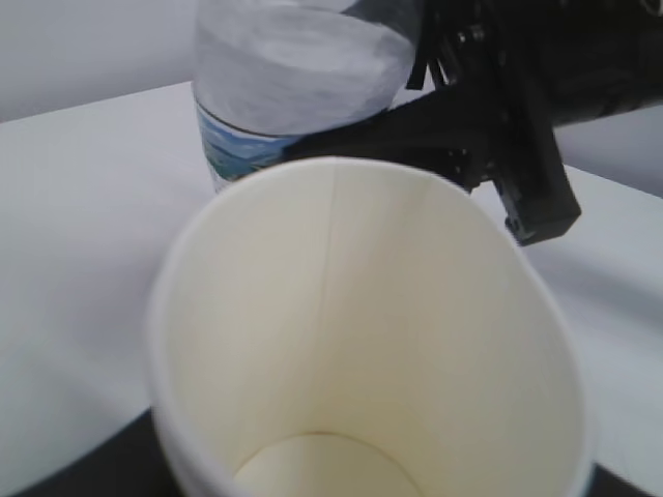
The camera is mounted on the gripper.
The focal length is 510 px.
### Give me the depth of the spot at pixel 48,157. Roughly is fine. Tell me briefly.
I'd estimate 36cm.

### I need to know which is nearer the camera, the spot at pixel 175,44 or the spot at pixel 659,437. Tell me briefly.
I'd say the spot at pixel 659,437.

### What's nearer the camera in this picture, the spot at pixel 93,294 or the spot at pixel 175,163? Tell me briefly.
Closer: the spot at pixel 93,294

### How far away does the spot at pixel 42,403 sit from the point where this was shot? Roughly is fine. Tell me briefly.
The camera is 20cm from the spot at pixel 42,403.

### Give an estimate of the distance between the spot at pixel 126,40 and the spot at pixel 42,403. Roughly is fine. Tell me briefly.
Looks like 38cm.

